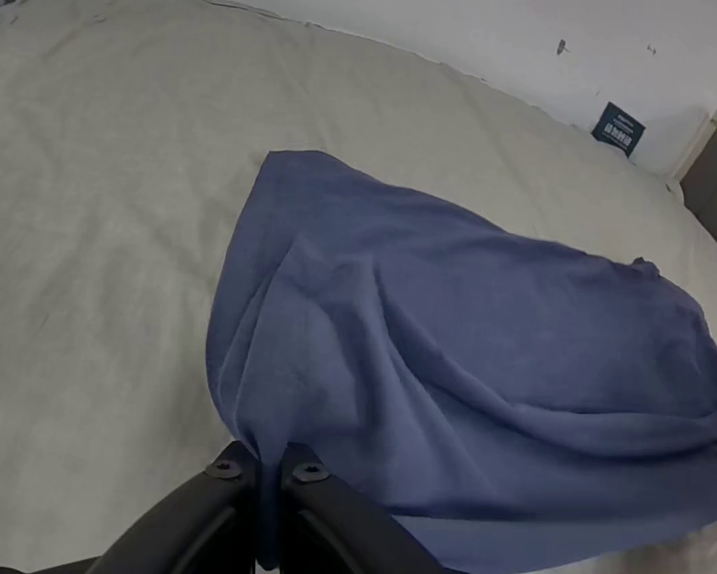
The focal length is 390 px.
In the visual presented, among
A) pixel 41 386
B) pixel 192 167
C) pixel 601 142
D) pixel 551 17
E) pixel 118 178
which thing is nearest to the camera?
pixel 41 386

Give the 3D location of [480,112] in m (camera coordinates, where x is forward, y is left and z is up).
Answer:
(0.636, -0.231, 0.307)

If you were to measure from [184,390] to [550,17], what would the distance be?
1140 mm

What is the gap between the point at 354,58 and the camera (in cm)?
61.1

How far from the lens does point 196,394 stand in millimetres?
184

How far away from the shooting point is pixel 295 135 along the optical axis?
358mm

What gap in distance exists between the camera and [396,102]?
511mm

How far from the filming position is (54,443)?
0.451ft

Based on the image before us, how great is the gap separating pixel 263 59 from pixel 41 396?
0.510m

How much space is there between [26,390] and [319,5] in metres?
1.019

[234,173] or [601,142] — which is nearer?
[234,173]

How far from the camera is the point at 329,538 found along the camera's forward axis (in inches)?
2.57

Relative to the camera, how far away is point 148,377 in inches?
7.05

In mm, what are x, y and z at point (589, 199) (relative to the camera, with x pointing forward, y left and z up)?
(555, -379, 134)

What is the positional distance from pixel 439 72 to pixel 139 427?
83.6 cm

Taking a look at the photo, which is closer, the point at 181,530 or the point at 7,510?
the point at 181,530

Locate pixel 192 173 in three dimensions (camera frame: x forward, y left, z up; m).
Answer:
(0.281, 0.132, 0.093)

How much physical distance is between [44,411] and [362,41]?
33.91 inches

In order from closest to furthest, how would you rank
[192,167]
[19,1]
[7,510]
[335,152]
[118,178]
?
[7,510] → [118,178] → [192,167] → [335,152] → [19,1]

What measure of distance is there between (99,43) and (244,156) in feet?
1.215

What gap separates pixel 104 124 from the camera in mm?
286

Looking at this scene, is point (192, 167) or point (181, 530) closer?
point (181, 530)

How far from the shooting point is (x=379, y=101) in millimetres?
492
